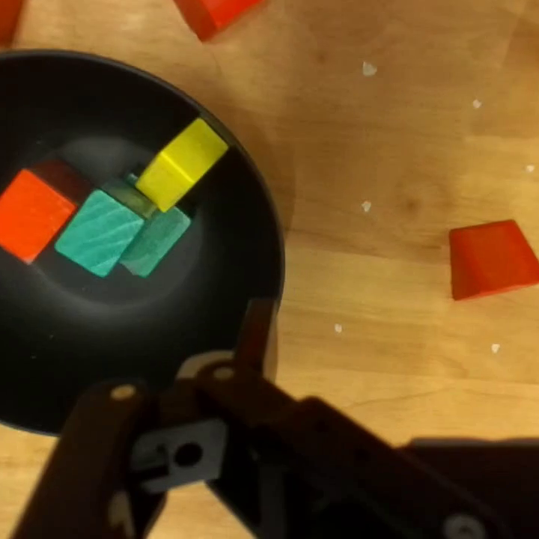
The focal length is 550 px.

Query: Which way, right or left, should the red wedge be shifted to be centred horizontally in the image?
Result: left
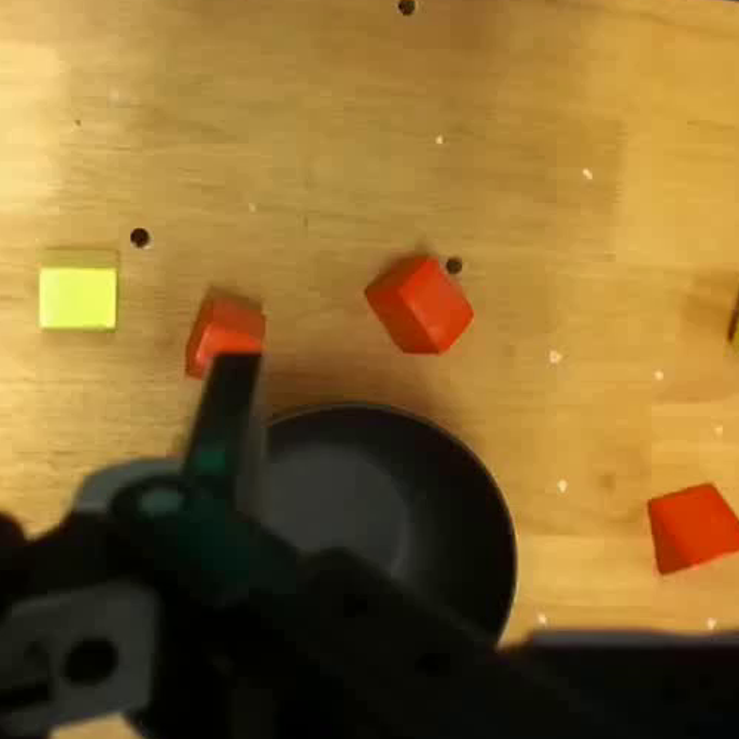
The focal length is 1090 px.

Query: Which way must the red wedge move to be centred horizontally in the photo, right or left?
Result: left
